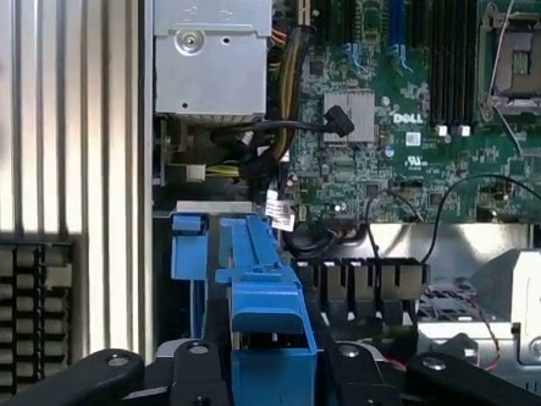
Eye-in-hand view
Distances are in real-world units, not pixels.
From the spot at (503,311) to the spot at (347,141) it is 18.0 centimetres.
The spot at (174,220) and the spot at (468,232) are 30.7 centimetres apart.
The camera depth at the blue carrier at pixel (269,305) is 12.2 centimetres.
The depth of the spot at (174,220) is 27.8 centimetres.
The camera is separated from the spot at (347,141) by 42.6 centimetres.
